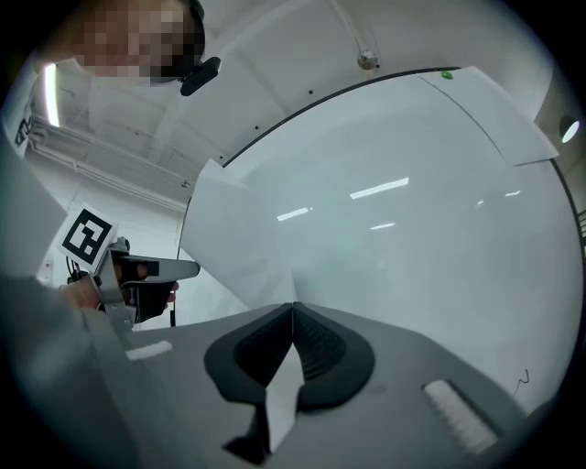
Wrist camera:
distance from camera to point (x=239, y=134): 214.4 cm.
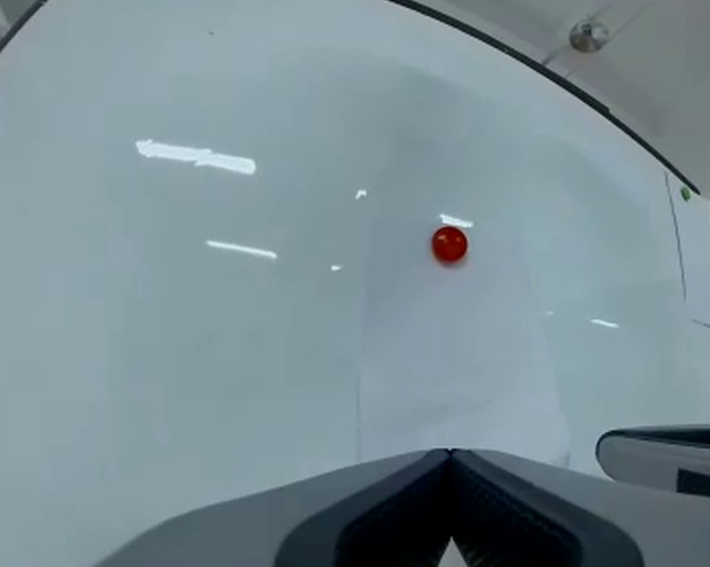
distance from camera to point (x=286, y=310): 21.1 cm.
